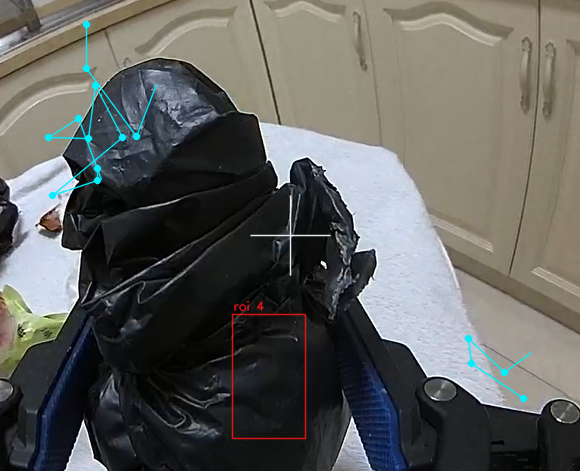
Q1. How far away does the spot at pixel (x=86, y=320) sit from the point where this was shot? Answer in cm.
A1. About 9.4 cm.

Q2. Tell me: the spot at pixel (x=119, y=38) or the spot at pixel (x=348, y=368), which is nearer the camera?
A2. The spot at pixel (x=348, y=368).

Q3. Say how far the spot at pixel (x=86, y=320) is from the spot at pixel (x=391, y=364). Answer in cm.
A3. About 6.8 cm.

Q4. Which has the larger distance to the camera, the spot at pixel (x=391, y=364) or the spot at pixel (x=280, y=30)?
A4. The spot at pixel (x=280, y=30).

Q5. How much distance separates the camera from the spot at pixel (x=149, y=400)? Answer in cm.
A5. About 8.4 cm.

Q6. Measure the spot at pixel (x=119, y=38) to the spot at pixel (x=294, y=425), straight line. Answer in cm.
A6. About 104.1 cm.

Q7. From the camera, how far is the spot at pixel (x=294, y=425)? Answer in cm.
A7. About 9.1 cm.

